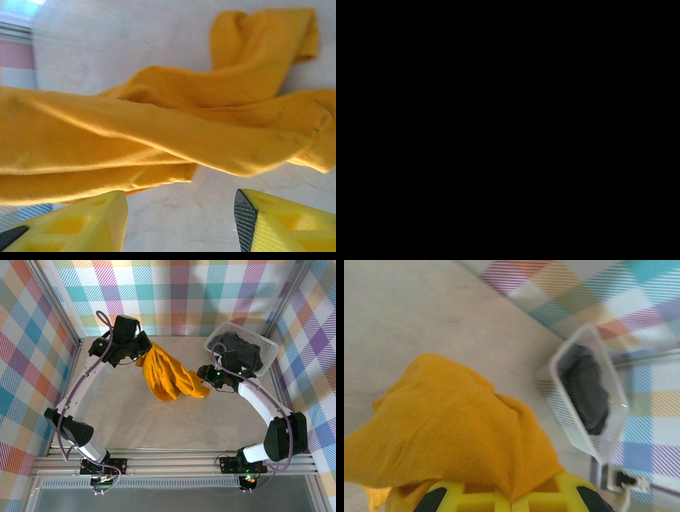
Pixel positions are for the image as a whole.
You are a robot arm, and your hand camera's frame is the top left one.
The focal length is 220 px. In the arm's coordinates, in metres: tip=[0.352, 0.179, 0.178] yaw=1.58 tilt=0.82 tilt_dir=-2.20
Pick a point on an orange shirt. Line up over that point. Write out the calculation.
Orange shirt: pixel (196, 123)
Going straight down, the gripper lands at: (274, 157)
Offset right in the picture ≈ -0.052 m
Offset up in the picture ≈ 0.029 m
Picture right, in the arm's axes = (cos(yaw), sin(yaw)) = (cos(1.58), sin(1.58)) = (-0.009, 1.000)
Picture up, in the arm's axes = (-sin(yaw), cos(yaw)) = (-1.000, -0.009)
Move = offset right × picture right + offset up × picture up = -0.052 × (-0.009, 1.000) + 0.029 × (-1.000, -0.009) = (-0.029, -0.052) m
Target = tip + move = (0.352, 0.179) + (-0.029, -0.052) = (0.323, 0.127) m
Distance to move = √((-0.029)² + (-0.052)²) = 0.060 m
Lined up before moving (within 0.02 m)? 0.060 ≥ 0.02, so no
